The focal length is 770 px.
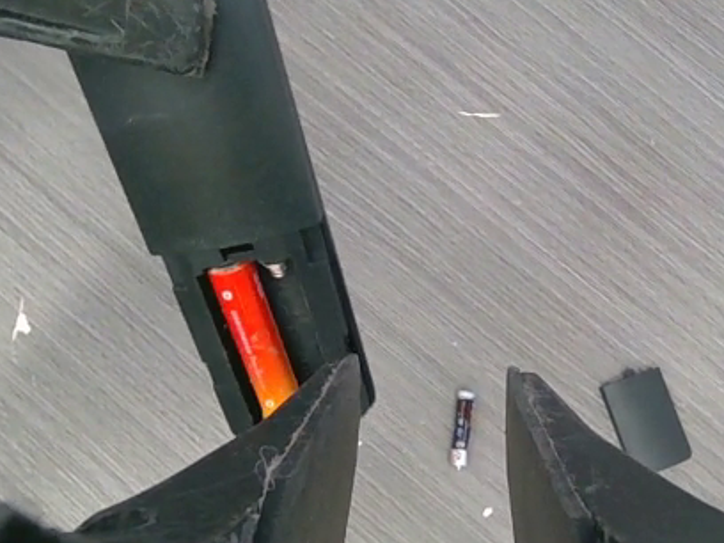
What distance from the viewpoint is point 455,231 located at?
1.512ft

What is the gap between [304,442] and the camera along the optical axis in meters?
0.10

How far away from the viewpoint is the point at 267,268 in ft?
0.56

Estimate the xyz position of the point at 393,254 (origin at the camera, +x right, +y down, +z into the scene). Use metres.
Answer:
(0.020, -0.010, 0.457)

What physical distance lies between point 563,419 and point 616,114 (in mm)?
417

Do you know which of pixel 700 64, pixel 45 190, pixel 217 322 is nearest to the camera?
pixel 217 322

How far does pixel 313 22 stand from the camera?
1.627 feet

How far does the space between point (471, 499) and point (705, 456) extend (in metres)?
0.14

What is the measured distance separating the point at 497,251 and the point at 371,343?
0.09 meters

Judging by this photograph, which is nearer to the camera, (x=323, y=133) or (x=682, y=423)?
(x=682, y=423)

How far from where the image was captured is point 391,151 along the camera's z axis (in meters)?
0.47

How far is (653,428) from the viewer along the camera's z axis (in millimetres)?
425

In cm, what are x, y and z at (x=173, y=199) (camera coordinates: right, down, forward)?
(-3.7, -1.4, 16.0)

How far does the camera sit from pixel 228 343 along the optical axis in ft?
0.59

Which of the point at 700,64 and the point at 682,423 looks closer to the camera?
the point at 682,423

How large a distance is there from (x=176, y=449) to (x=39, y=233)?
14.7 cm

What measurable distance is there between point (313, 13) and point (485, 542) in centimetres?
33.9

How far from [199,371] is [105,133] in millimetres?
295

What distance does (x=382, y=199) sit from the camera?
0.47 meters

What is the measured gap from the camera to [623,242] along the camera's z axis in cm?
46.1

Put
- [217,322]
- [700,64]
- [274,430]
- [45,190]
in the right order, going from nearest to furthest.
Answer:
1. [274,430]
2. [217,322]
3. [45,190]
4. [700,64]

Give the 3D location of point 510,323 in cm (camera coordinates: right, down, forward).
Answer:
(8.8, 3.1, 44.6)
